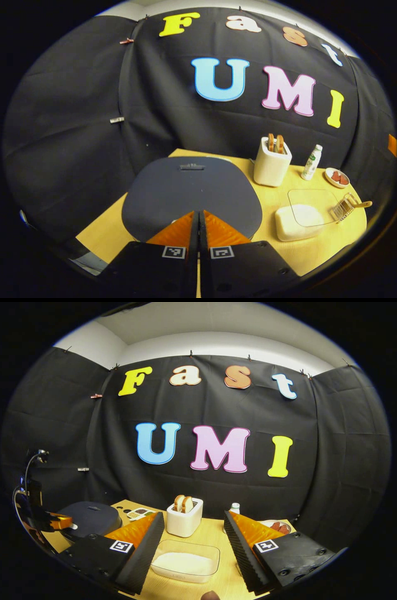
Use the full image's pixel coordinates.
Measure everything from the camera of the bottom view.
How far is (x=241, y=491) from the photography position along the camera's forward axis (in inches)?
31.01

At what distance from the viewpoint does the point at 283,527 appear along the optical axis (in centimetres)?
51.6

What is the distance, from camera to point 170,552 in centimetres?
37.3

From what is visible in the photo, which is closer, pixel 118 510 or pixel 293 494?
pixel 118 510

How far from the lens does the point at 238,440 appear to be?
81.8 cm

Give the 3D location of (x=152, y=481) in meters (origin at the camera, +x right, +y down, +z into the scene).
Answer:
(-0.319, 0.234, 0.856)

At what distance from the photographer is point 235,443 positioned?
2.682 ft

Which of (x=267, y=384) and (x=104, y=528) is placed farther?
(x=267, y=384)

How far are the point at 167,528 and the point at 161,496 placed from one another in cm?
35.4

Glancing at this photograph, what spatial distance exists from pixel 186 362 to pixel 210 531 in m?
1.389

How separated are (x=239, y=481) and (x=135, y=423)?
2.775 ft

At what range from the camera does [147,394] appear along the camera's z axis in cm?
87.7

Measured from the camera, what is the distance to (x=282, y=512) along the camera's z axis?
0.749 meters

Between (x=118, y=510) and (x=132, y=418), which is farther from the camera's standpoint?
(x=132, y=418)

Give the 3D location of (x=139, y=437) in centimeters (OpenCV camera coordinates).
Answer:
(-41.0, -10.8, 86.3)

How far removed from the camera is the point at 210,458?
825 mm

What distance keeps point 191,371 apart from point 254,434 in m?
0.734
